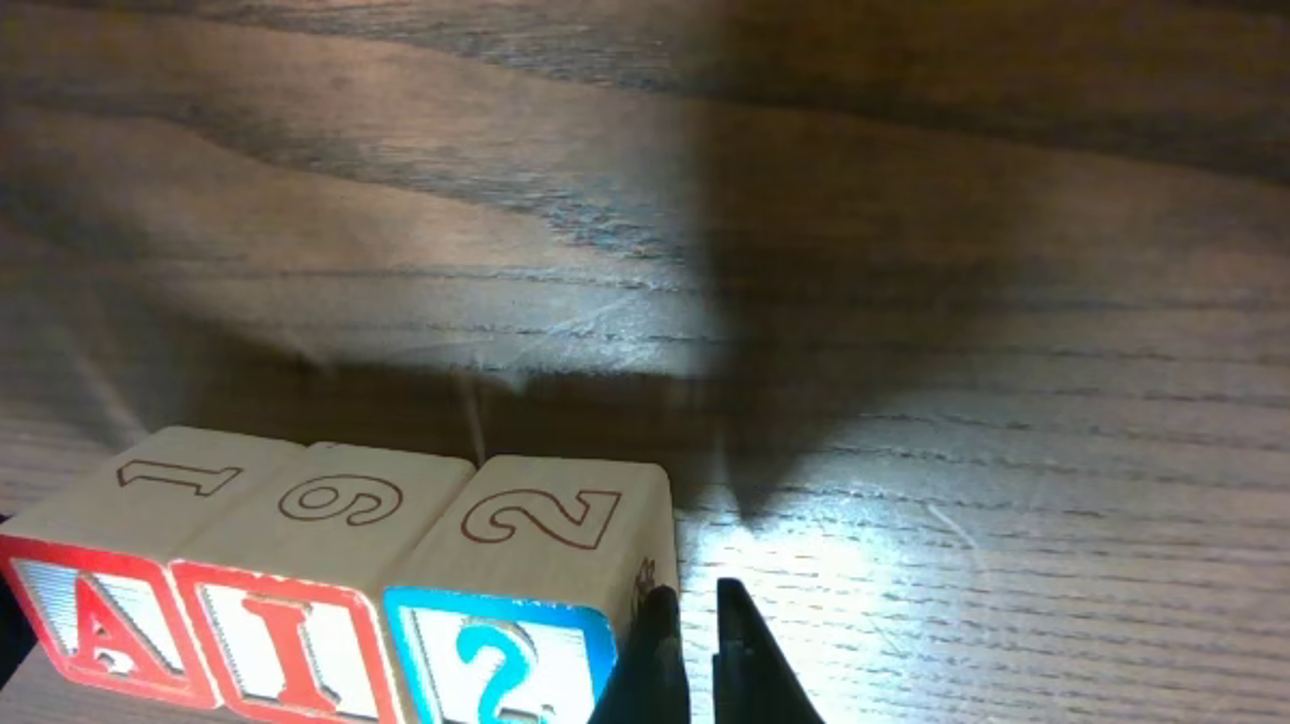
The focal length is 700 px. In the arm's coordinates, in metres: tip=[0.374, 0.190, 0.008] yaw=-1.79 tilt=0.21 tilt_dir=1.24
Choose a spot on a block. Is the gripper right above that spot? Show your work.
Block: at (89, 546)
Going straight down, the gripper lands at: (699, 562)
Gap right in the picture ≈ -0.078 m
Gap up in the picture ≈ 0.012 m
Picture right, in the arm's axes = (cos(yaw), sin(yaw)) = (cos(-1.79), sin(-1.79)) = (-0.217, -0.976)
Picture up, in the arm's axes = (-sin(yaw), cos(yaw)) = (0.976, -0.217)
Move = gap right * picture right + gap up * picture up = -0.078 * (-0.217, -0.976) + 0.012 * (0.976, -0.217) = (0.029, 0.074) m
Goal = tip + move = (0.374, 0.190) + (0.029, 0.074) = (0.403, 0.264) m
Length of the move = sqrt(0.029^2 + 0.074^2) = 0.079 m
Lined up (within 0.02 m)? 0.079 >= 0.02, so no
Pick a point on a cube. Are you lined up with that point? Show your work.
Cube: at (281, 569)
Going straight down, the gripper lands at: (699, 562)
Gap right in the picture ≈ -0.049 m
Gap up in the picture ≈ 0.013 m
Picture right, in the arm's axes = (cos(yaw), sin(yaw)) = (cos(-1.79), sin(-1.79)) = (-0.217, -0.976)
Picture up, in the arm's axes = (-sin(yaw), cos(yaw)) = (0.976, -0.217)
Move = gap right * picture right + gap up * picture up = -0.049 * (-0.217, -0.976) + 0.013 * (0.976, -0.217) = (0.023, 0.045) m
Goal = tip + move = (0.374, 0.190) + (0.023, 0.045) = (0.397, 0.235) m
Length of the move = sqrt(0.023^2 + 0.045^2) = 0.051 m
Lined up (within 0.02 m)? 0.051 >= 0.02, so no
